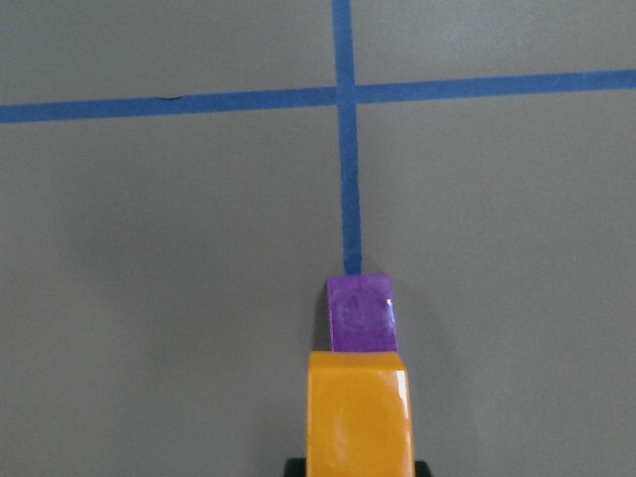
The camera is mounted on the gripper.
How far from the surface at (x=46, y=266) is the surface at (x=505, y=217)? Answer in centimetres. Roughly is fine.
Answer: 25 cm
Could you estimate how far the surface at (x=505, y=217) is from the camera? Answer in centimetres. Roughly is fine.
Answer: 24 cm
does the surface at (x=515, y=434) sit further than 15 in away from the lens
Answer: No
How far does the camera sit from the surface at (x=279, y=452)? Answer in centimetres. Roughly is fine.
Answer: 24 cm
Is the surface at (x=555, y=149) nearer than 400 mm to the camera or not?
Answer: Yes
